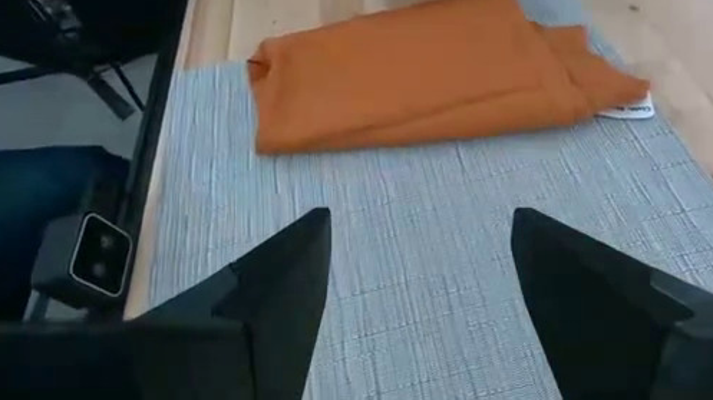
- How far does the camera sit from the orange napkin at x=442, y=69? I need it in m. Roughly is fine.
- 0.35 m
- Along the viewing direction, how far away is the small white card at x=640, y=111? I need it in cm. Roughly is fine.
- 32 cm
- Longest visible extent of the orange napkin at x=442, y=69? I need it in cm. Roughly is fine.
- 26 cm
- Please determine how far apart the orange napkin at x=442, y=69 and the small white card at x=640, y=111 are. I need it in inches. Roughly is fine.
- 5 in
